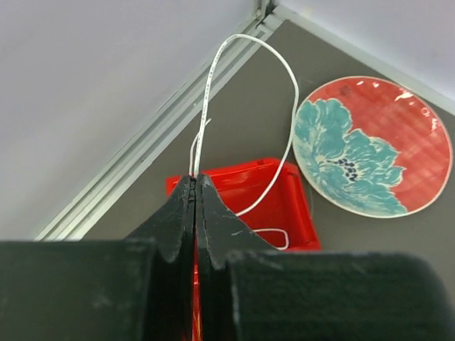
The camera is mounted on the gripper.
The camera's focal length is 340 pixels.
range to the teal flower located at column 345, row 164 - 0.496 m.
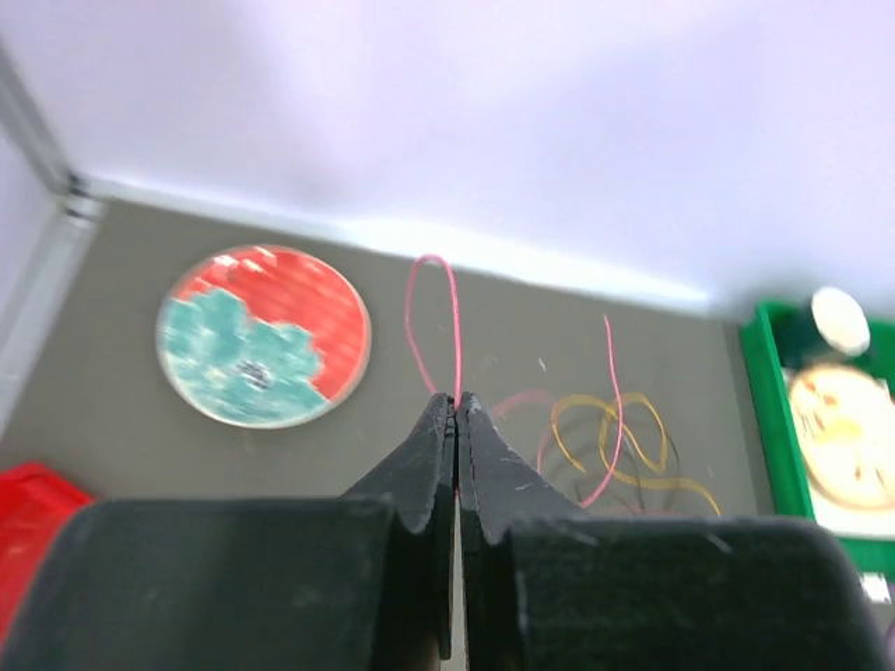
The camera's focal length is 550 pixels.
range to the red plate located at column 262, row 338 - 0.620 m.
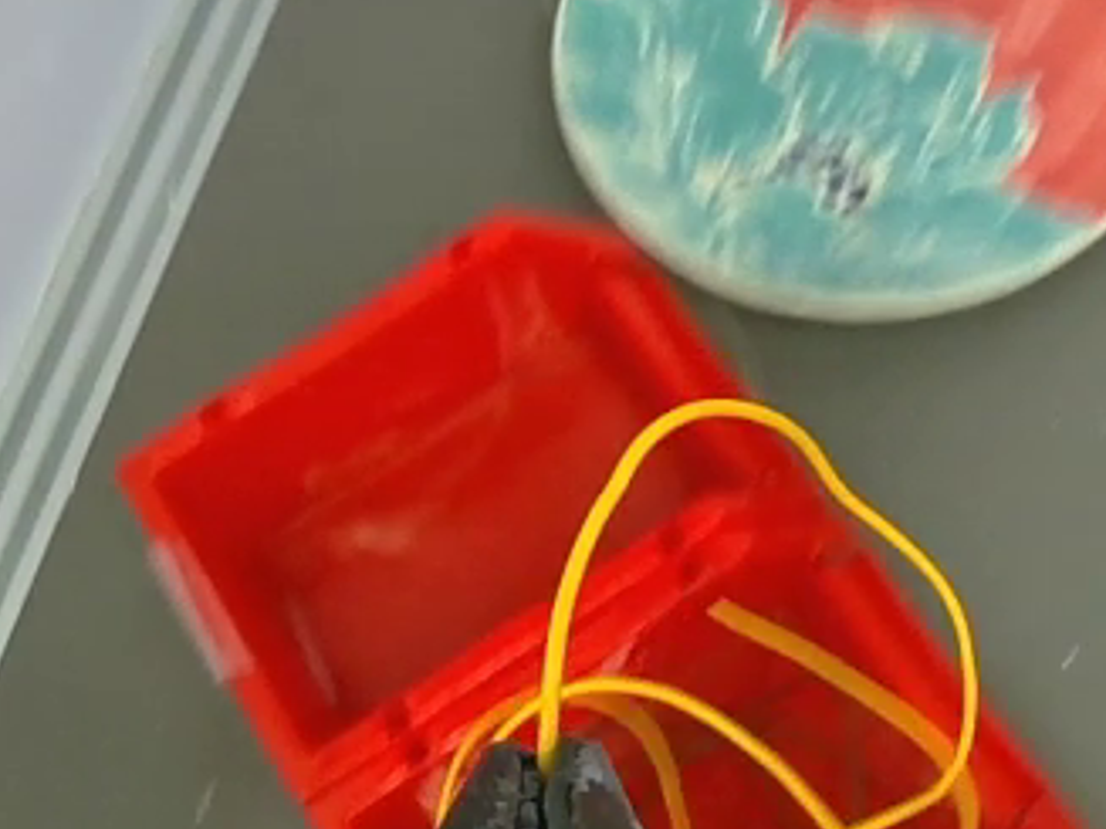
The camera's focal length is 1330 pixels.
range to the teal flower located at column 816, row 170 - 0.468 m.
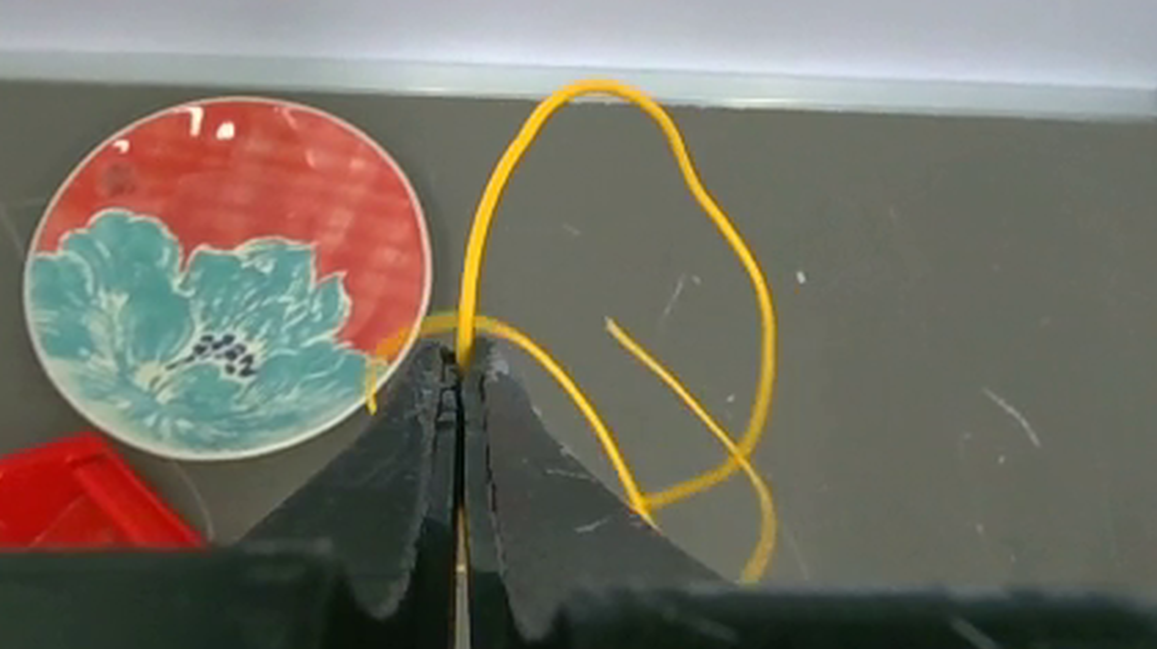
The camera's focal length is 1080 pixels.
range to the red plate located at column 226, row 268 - 0.606 m.
